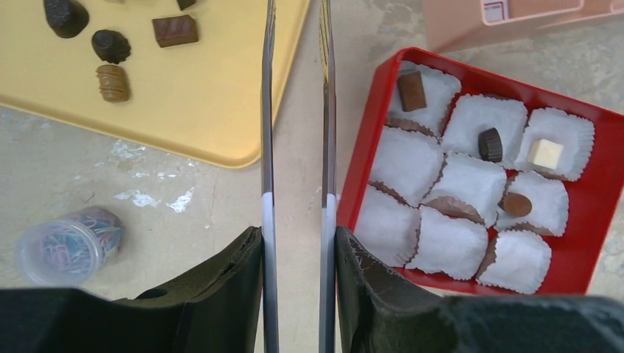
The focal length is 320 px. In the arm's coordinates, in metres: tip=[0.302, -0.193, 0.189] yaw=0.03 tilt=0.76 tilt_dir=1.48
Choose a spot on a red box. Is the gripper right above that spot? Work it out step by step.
Red box: pixel (594, 190)
Where the gripper would land: (288, 191)
Gap right in the image ≈ 0.310 m
Gap up in the image ≈ 0.003 m
Image right, in the arm's axes = (cos(yaw), sin(yaw)) = (cos(0.03), sin(0.03)) = (1.000, 0.030)
Image up, in the arm's axes = (-sin(yaw), cos(yaw)) = (-0.030, 1.000)
Move = gap right × image right + gap up × image up = 0.310 × (1.000, 0.030) + 0.003 × (-0.030, 1.000) = (0.310, 0.012) m
Target = tip + move = (0.302, -0.193) + (0.310, 0.012) = (0.612, -0.181) m
Length of the move = √(0.310² + 0.012²) = 0.310 m
Lined up (within 0.02 m)? 0.310 ≥ 0.02, so no
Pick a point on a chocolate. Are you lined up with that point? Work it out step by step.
Chocolate: pixel (174, 29)
Where the gripper would land: (288, 191)
Gap right in the image ≈ -0.100 m
Gap up in the image ≈ 0.146 m
Image right, in the arm's axes = (cos(yaw), sin(yaw)) = (cos(0.03), sin(0.03)) = (1.000, 0.030)
Image up, in the arm's axes = (-sin(yaw), cos(yaw)) = (-0.030, 1.000)
Move = gap right × image right + gap up × image up = -0.100 × (1.000, 0.030) + 0.146 × (-0.030, 1.000) = (-0.104, 0.143) m
Target = tip + move = (0.302, -0.193) + (-0.104, 0.143) = (0.198, -0.050) m
Length of the move = √((-0.104)² + 0.143²) = 0.177 m
Lined up (within 0.02 m)? 0.177 ≥ 0.02, so no
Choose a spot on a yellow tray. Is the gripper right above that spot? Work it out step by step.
Yellow tray: pixel (189, 114)
Where the gripper would land: (288, 191)
Gap right in the image ≈ -0.094 m
Gap up in the image ≈ 0.075 m
Image right, in the arm's axes = (cos(yaw), sin(yaw)) = (cos(0.03), sin(0.03)) = (1.000, 0.030)
Image up, in the arm's axes = (-sin(yaw), cos(yaw)) = (-0.030, 1.000)
Move = gap right × image right + gap up × image up = -0.094 × (1.000, 0.030) + 0.075 × (-0.030, 1.000) = (-0.096, 0.072) m
Target = tip + move = (0.302, -0.193) + (-0.096, 0.072) = (0.206, -0.121) m
Length of the move = √((-0.096)² + 0.072²) = 0.120 m
Lined up (within 0.02 m)? 0.120 ≥ 0.02, so no
